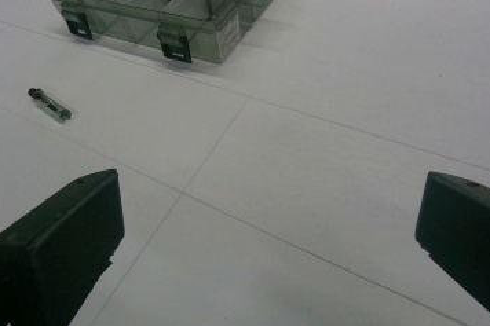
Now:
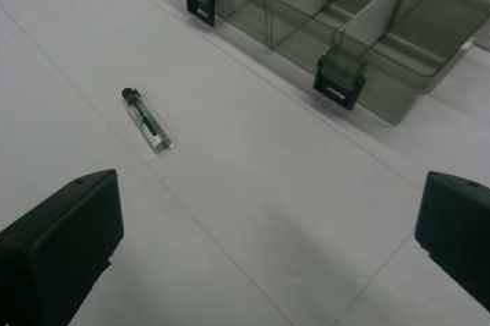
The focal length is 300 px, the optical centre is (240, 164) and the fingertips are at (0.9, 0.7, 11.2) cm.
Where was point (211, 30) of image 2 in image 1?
[91, 43]
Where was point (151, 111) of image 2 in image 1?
[53, 99]
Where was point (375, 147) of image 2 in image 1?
[210, 80]
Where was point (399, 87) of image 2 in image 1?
[207, 35]
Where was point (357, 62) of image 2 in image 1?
[176, 27]
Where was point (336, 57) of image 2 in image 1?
[165, 28]
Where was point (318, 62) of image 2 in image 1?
[158, 36]
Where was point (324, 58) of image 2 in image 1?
[159, 32]
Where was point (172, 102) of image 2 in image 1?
[69, 91]
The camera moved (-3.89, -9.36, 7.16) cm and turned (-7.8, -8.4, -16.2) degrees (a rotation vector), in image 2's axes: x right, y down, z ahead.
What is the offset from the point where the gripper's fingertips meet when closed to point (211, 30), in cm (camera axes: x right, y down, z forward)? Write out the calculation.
Same point in image 1: (91, 43)
Lens distortion: small
Corrected for the turn = (91, 43) rotated by (7.8, 8.4, 16.2) degrees = (178, -32)
Disparity in y = -32 - 30 = -62 px
Pixels from centre = -32 - 164 = -196 px
Depth = (focal length * move down - pixels from centre * move ahead) / disparity = (300 * (-9.36) - (-196) * 7.16) / (-62) = (-2808 - (-1403.36)) / (-62) = -1404.64 / (-62) = 22.7 cm
Right of the camera = (x - centre x) * depth / focal length = (211 - 240) * 22.7 / 300 = -2.2 cm
Down from the camera = (y - centre y) * depth / focal length = (30 - 164) * 22.7 / 300 = -10.1 cm
From the fingertips = (right, down, depth) - fingertips = (-2.2, -10.1, 22.7) - (0.9, 0.7, 11.2) = (-3.1, -10.8, 11.5) cm
Between the fingers? no
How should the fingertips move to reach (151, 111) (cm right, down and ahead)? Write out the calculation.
Same point in image 1: (53, 99)
Lens distortion: small
Corrected for the turn = (53, 99) rotated by (7.8, 8.4, 16.2) degrees = (131, 18)
Disparity in y = 18 - 111 = -93 px
Pixels from centre = 18 - 164 = -146 px
Depth = (focal length * move down - pixels from centre * move ahead) / disparity = (300 * (-9.36) - (-146) * 7.16) / (-93) = (-2808 - (-1045.36)) / (-93) = -1762.64 / (-93) = 19.0 cm
Right of the camera = (x - centre x) * depth / focal length = (151 - 240) * 19.0 / 300 = -5.6 cm
Down from the camera = (y - centre y) * depth / focal length = (111 - 164) * 19.0 / 300 = -3.4 cm
From the fingertips = (right, down, depth) - fingertips = (-5.6, -3.4, 19.0) - (0.9, 0.7, 11.2) = (-6.5, -4.1, 7.8) cm
Between the fingers? no
